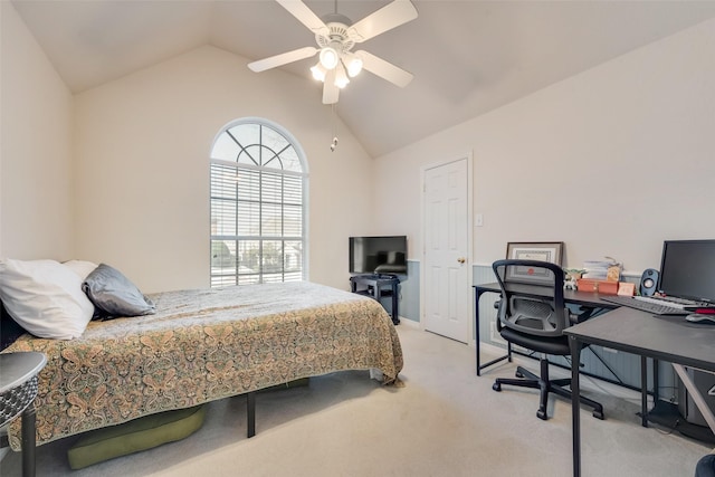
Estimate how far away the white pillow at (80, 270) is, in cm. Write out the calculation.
Endpoints: (64, 261), (85, 280)
Real span ~ 19.9 cm
Span in pixels = sqrt((85 - 64)**2 + (280 - 261)**2) = 28 px
Focal length ~ 290 px
Distance = focal length * real span / span in pixels = 290 * 19.9 / 28 = 206.1 cm
